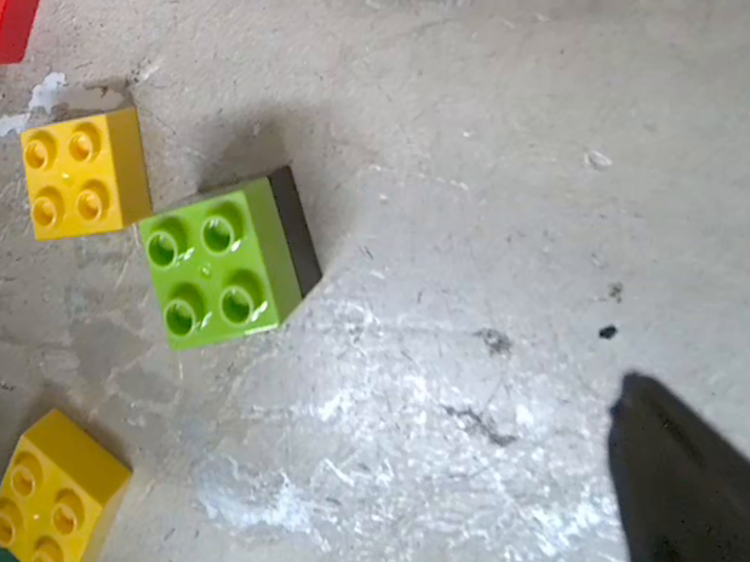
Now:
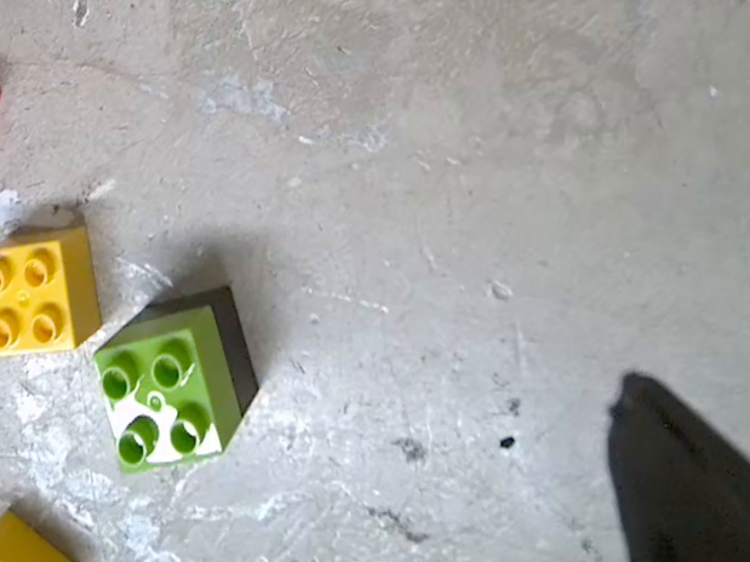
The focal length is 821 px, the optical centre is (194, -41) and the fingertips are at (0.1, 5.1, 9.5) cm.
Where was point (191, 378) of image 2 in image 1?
[244, 246]
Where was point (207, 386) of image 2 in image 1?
[263, 257]
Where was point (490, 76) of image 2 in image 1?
out of view
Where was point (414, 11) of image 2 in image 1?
out of view
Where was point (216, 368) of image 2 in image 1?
[273, 241]
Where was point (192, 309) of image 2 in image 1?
[246, 181]
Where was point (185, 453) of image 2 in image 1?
[239, 324]
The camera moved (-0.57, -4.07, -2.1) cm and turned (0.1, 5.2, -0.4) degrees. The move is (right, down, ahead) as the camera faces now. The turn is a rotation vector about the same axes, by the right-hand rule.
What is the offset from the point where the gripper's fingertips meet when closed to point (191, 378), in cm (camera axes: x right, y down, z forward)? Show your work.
Match in image 1: (244, 246)
Lens distortion: small, but non-square pixels can throw off triangulation
Estimated depth ≈ 22.4 cm
Right of the camera ≈ -0.1 cm
Down from the camera ≈ 10.7 cm
Offset = (right, down, depth) - fingertips = (-0.1, 10.7, 22.4) - (0.1, 5.1, 9.5) = (-0.2, 5.6, 12.9) cm
If I closed now, would that point be between the fingertips? no
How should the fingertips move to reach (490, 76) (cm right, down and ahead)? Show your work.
Match in image 1: out of view, so can't triangulate
Estimated depth ≈ 24.1 cm
Right of the camera ≈ 8.7 cm
Down from the camera ≈ 3.2 cm
Offset = (right, down, depth) - fingertips = (8.7, 3.2, 24.1) - (0.1, 5.1, 9.5) = (8.6, -1.9, 14.6) cm
If I closed now, would that point be between the fingertips? no
